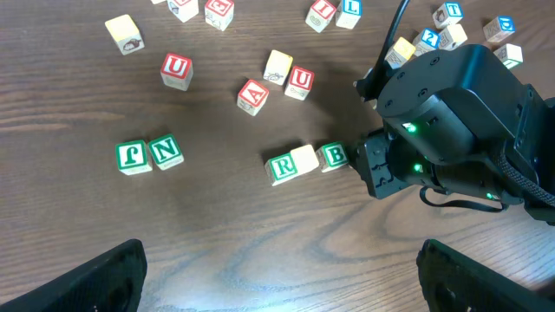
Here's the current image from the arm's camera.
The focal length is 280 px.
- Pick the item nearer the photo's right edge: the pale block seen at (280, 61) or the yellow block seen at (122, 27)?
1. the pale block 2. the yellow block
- 1. the pale block
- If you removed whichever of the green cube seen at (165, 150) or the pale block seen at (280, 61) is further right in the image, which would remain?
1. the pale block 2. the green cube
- 2. the green cube
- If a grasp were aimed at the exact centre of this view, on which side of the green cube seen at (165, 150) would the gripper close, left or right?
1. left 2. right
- 2. right
